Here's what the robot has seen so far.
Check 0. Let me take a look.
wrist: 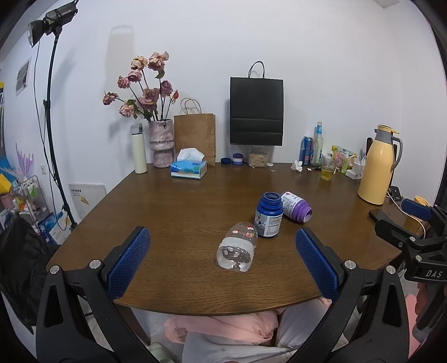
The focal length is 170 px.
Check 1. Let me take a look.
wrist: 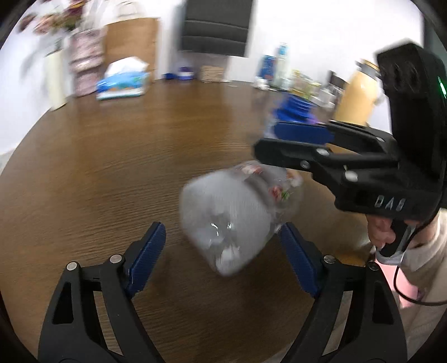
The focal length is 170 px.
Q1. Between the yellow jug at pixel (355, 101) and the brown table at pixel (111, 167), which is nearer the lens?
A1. The brown table

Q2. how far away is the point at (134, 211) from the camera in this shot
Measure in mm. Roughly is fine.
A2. 147 mm

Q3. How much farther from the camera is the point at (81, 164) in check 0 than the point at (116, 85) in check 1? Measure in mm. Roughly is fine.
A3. 561 mm

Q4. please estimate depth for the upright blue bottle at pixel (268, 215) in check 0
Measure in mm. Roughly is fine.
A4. 356 mm

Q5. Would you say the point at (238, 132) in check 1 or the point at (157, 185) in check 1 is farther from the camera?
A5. The point at (238, 132) in check 1

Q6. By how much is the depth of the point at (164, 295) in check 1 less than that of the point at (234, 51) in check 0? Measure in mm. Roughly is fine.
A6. 618 mm

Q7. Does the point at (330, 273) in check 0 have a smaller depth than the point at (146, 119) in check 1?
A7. Yes

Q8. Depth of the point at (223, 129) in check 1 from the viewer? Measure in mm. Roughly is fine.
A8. 298 mm

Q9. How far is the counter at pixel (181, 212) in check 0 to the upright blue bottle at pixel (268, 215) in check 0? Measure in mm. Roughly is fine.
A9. 248 mm

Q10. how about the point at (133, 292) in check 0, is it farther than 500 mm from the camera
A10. No

